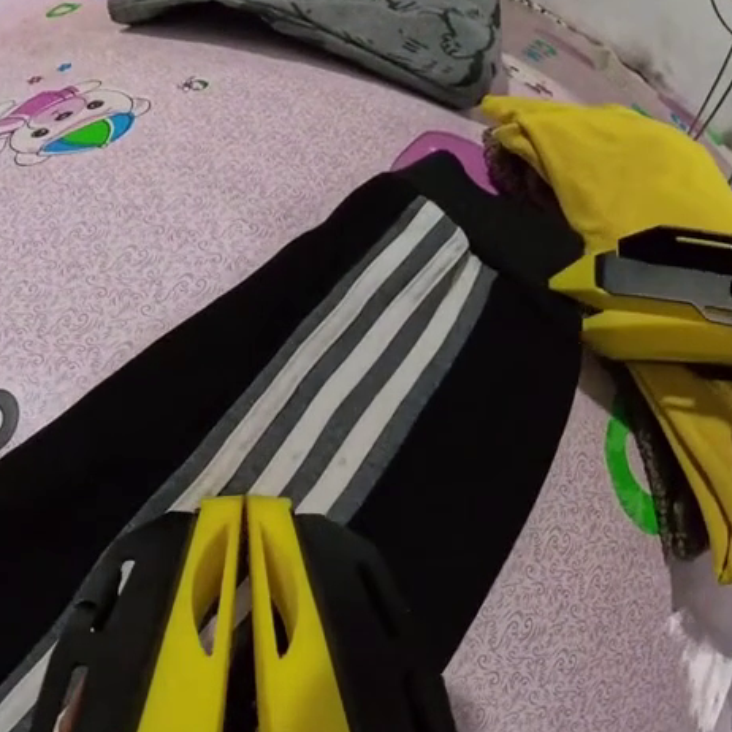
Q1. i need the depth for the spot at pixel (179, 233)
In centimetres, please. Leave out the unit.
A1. 27.8

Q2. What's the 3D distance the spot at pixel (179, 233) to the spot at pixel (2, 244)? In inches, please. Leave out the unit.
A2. 5.0

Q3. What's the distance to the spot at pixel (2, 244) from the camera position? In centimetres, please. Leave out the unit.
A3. 24.0

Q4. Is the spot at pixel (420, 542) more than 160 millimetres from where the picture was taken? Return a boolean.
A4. true

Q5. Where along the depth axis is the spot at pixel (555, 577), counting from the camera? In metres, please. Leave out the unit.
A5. 0.251

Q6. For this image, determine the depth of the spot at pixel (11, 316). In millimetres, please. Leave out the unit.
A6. 217

